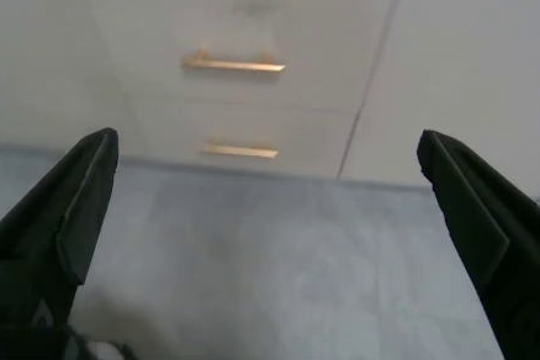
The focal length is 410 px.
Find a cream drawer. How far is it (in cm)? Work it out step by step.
Pixel: (191, 130)
Endpoints: (141, 127), (343, 146)
Apparent size = √((343 − 141)² + (146 − 127)²) = 203 px
Actual size ≈ 39.8 cm
Distance = focal length × actual size ÷ apparent size = 410 × 39.8 ÷ 203 = 80.4 cm
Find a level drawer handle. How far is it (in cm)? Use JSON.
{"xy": [197, 59], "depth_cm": 62.4}
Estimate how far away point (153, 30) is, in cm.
58.7
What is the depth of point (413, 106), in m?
0.663
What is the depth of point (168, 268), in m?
0.838
